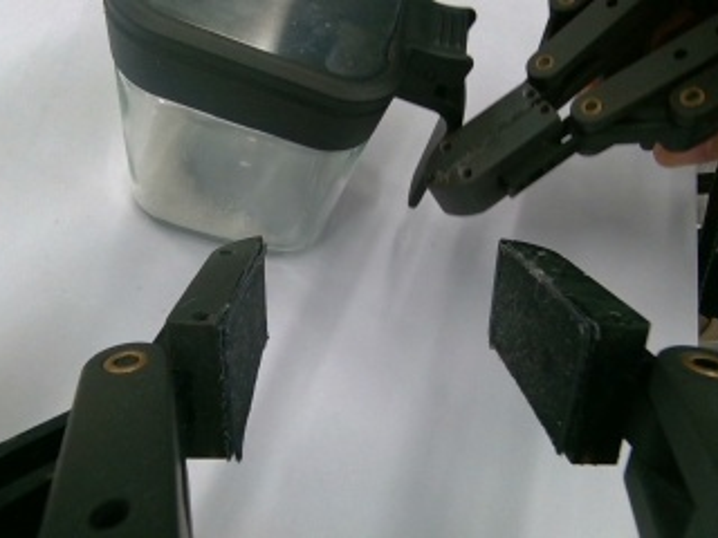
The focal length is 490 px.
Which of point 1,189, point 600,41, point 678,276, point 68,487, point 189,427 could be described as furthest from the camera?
point 678,276

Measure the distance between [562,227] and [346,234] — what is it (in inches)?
4.50

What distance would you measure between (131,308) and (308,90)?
0.098 metres

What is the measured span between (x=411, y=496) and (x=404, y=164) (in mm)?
141

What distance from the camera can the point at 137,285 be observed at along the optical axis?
165 millimetres

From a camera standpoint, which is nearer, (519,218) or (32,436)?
(32,436)

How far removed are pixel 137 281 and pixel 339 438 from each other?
0.089 metres

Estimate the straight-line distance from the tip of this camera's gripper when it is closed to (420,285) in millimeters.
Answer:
95

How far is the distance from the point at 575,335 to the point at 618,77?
9.3 cm

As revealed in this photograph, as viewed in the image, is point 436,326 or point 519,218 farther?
point 519,218

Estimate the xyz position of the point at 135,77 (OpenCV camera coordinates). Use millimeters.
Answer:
(-55, -47, 116)

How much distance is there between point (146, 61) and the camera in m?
0.111

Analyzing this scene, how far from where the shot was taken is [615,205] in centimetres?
26.6

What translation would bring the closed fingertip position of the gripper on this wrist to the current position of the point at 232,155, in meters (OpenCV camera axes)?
(-0.041, -0.035, 0.028)

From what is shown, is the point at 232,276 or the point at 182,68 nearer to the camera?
the point at 232,276

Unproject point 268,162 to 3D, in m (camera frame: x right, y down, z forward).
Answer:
(-0.027, -0.031, 0.142)

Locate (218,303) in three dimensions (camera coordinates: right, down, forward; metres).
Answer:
(-0.022, 0.006, 0.076)

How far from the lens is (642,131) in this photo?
13.6 centimetres

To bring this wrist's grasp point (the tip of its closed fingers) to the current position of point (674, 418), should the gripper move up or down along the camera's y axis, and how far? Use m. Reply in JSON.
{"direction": "down", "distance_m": 0.017}

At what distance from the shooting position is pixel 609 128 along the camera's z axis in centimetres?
13.6

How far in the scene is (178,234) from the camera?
0.178 metres

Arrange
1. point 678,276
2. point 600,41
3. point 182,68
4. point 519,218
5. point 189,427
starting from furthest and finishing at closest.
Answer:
point 678,276, point 519,218, point 600,41, point 182,68, point 189,427

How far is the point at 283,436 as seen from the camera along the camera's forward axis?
0.162 metres

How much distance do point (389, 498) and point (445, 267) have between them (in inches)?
3.76

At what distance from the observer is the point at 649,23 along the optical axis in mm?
144

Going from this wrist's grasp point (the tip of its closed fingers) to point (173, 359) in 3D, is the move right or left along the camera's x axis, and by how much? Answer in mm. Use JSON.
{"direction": "left", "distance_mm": 31}

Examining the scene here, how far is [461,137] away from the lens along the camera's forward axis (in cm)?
14.8
